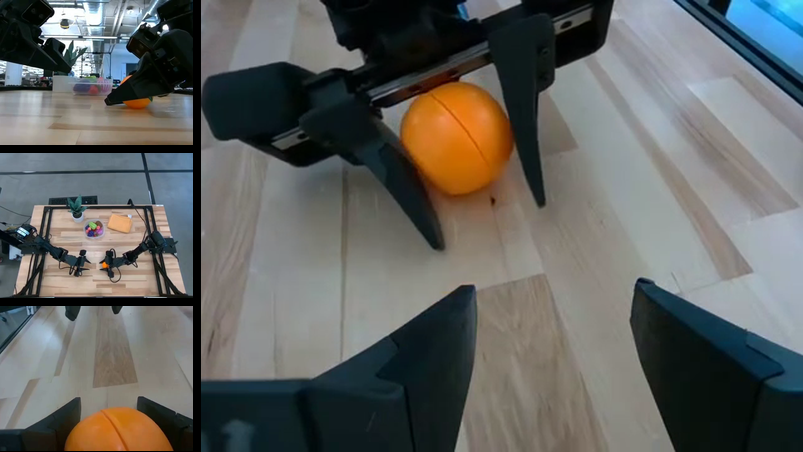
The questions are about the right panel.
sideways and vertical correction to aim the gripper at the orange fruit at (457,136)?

left 35 millimetres, then up 33 millimetres

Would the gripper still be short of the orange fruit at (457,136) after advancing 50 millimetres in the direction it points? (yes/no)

yes

